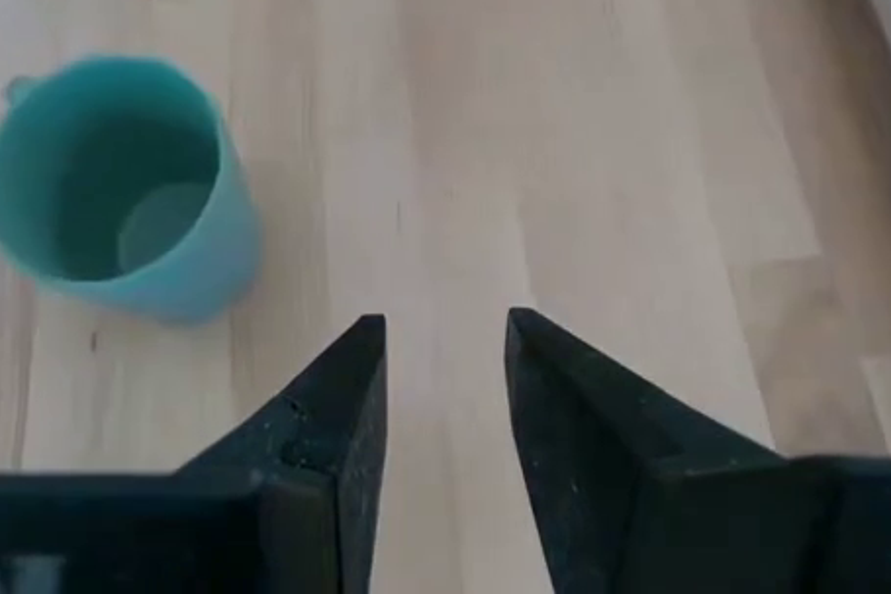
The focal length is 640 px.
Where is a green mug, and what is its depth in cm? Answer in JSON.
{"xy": [116, 204], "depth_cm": 29.3}
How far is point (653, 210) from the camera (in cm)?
30.8
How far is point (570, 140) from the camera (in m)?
0.322
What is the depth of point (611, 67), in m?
0.335
